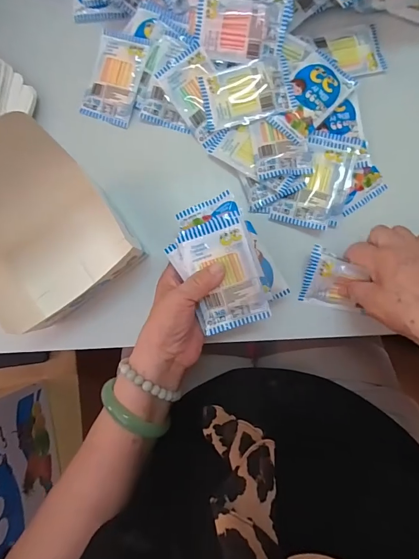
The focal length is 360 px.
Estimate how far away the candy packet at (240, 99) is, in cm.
41.6
